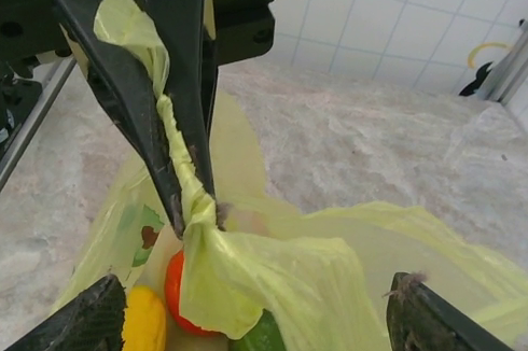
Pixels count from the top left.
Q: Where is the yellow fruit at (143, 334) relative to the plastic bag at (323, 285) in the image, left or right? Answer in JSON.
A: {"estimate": "left"}
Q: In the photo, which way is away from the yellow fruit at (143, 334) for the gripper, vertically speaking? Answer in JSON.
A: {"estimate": "up"}
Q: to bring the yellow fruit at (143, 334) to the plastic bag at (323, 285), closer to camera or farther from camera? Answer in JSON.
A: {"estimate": "closer"}
